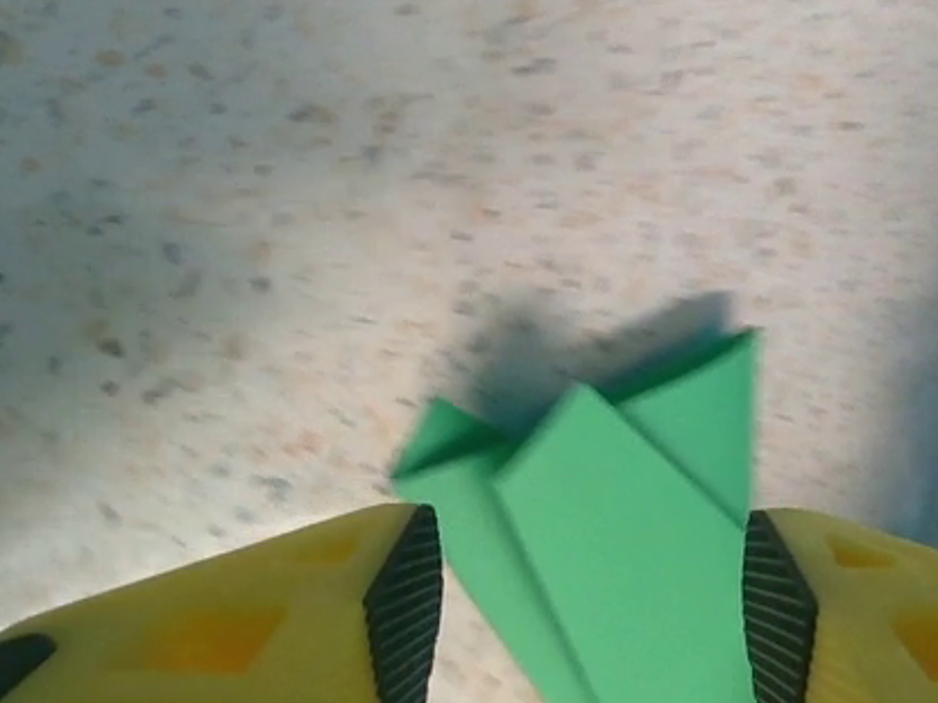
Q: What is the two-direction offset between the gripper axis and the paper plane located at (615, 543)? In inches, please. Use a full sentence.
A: Aligning the claw with the paper plane located at (615, 543) in the gripper frame takes 0.2 in to the right and 1.9 in down.
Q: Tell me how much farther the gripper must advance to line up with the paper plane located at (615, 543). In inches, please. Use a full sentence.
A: To be level with the paper plane located at (615, 543), the gripper must still advance 1.8 in.
